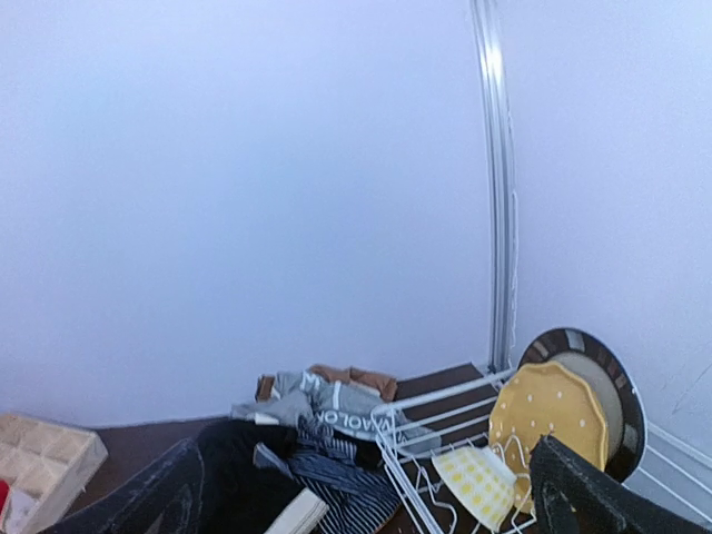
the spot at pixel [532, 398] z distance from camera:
0.42m.
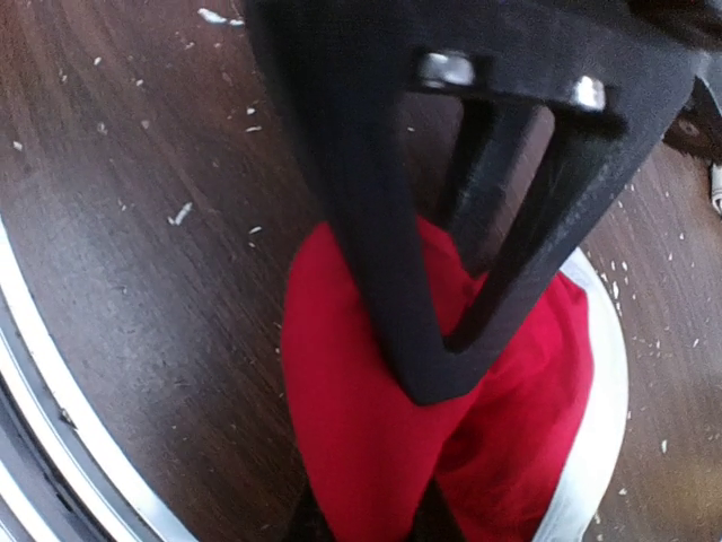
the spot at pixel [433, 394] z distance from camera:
0.07m.
